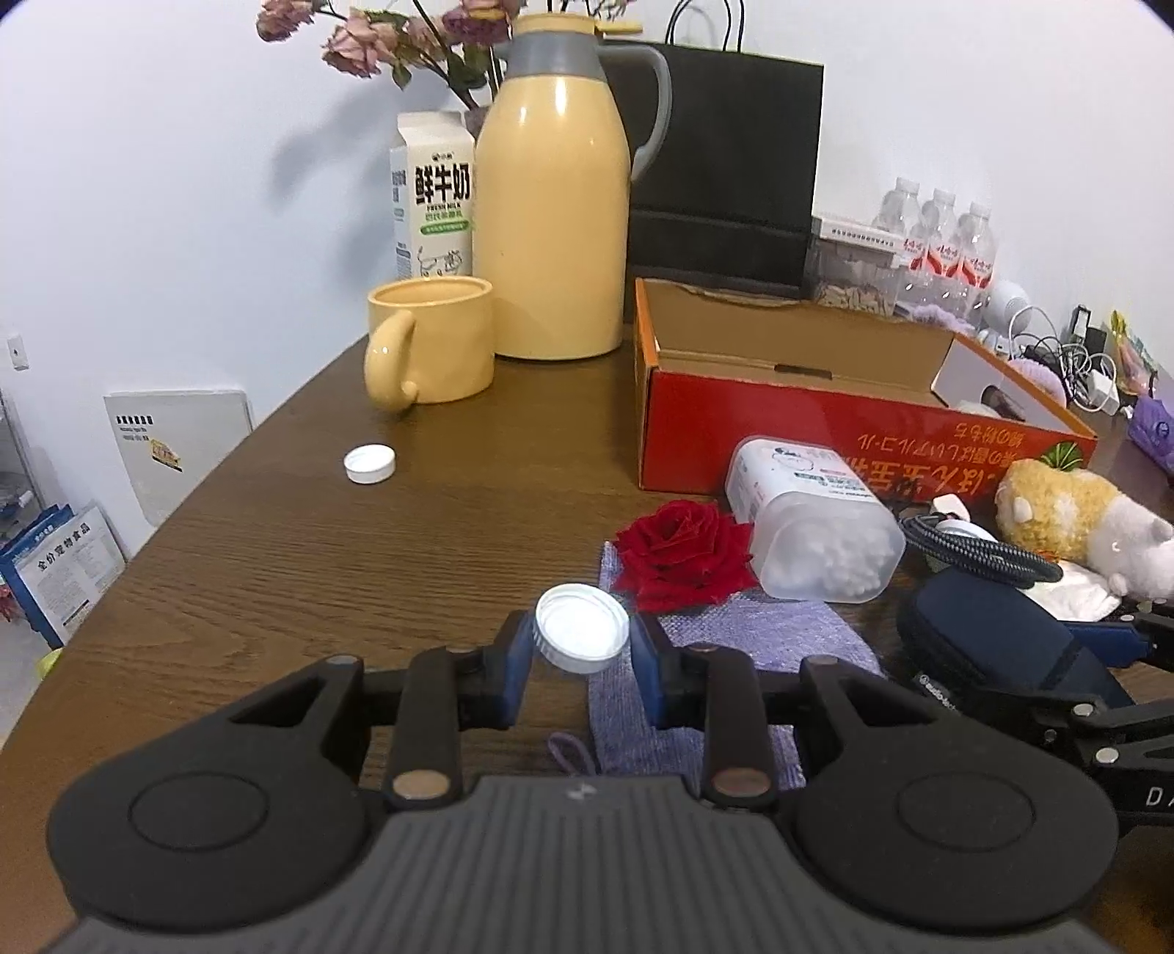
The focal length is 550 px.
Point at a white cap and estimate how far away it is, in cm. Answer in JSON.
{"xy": [582, 628], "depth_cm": 15.1}
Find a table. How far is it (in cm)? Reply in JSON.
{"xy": [257, 588], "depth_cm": 22.3}
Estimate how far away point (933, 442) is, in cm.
27.0
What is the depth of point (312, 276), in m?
0.692
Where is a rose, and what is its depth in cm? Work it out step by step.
Position in the image: (683, 555)
Opposite edges: (620, 562), (748, 548)
Size in pixels = sqrt((748 - 620)^2 + (562 - 548)^2) = 129 px
Real size ≈ 5.2 cm
Distance from the camera = focal length * real size / size in pixels = 550 * 5.2 / 129 = 22.2 cm
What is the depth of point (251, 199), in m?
0.624
